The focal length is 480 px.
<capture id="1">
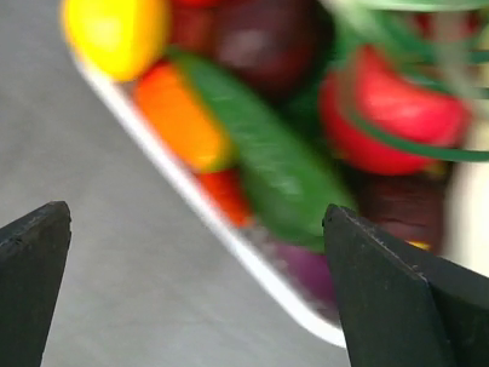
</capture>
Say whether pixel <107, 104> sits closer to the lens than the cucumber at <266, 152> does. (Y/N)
N

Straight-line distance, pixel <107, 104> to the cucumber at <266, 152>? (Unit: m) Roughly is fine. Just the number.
0.21

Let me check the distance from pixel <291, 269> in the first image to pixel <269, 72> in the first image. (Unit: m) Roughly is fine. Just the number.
0.13

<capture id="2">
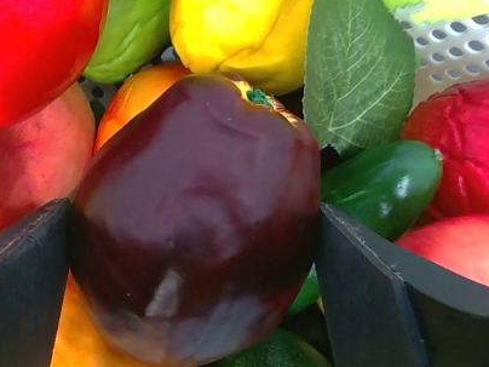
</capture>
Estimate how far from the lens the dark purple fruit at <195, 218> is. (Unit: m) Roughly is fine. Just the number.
0.11

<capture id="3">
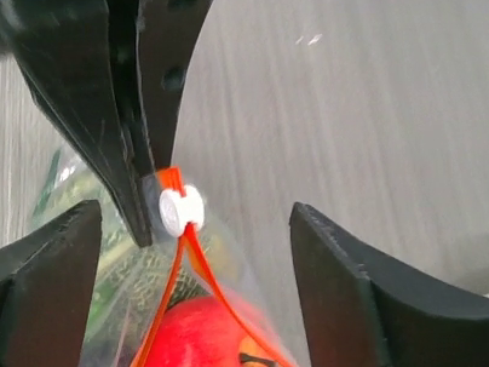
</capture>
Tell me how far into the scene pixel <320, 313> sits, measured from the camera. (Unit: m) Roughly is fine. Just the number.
0.12

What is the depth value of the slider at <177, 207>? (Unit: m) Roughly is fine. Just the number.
0.15

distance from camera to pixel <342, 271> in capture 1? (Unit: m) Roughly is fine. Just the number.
0.13

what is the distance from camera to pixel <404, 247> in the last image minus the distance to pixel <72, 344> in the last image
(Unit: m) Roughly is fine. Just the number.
0.35

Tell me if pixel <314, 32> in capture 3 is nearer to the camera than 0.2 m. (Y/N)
N

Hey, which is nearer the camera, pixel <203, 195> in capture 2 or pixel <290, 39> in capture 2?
pixel <203, 195> in capture 2

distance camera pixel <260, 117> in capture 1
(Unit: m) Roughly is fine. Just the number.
0.26

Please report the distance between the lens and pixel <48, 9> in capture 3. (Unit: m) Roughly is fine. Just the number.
0.09

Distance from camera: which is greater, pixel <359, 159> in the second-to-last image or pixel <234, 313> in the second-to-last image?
pixel <359, 159> in the second-to-last image

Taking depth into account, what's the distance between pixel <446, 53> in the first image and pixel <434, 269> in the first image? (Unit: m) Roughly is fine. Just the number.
0.19

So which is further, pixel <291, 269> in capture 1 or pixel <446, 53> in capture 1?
pixel <291, 269> in capture 1

